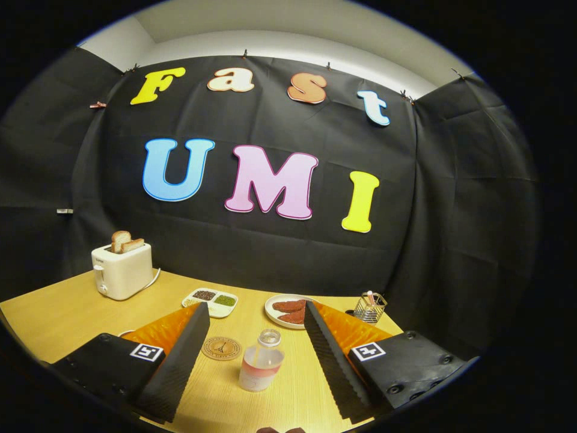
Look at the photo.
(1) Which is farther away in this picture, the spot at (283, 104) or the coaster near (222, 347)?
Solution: spot at (283, 104)
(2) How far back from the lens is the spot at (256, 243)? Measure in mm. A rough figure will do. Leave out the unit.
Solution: 748
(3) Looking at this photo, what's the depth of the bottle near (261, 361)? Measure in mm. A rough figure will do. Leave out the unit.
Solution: 205
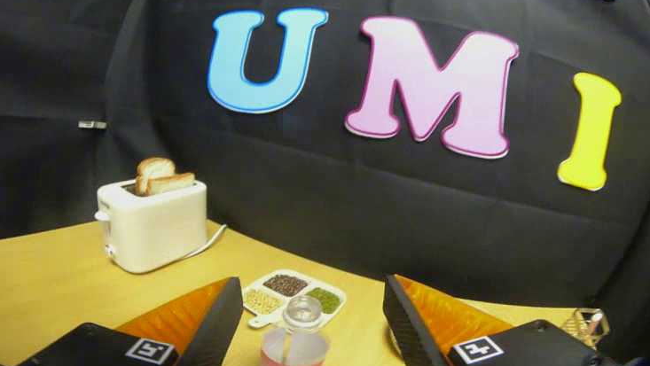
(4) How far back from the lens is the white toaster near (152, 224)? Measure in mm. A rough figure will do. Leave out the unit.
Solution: 444
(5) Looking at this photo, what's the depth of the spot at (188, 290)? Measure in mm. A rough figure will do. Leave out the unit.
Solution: 441
